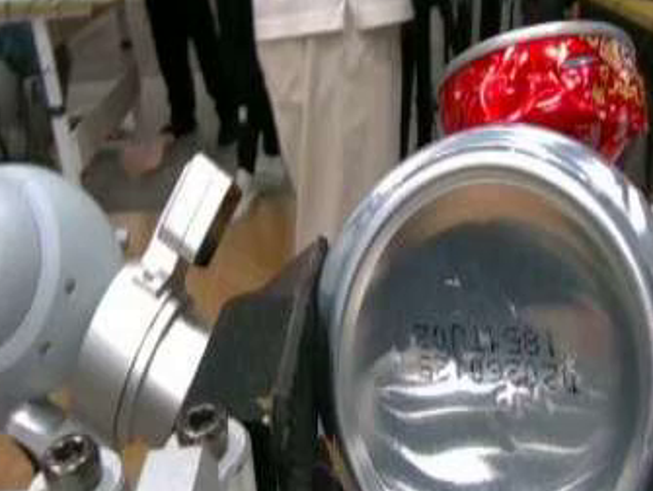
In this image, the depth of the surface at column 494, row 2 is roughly 123in.
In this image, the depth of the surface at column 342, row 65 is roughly 46in.
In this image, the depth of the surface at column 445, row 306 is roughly 4in.
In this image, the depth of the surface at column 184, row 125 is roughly 154in.
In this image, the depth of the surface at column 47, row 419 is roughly 14in.
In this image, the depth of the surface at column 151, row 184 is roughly 132in.
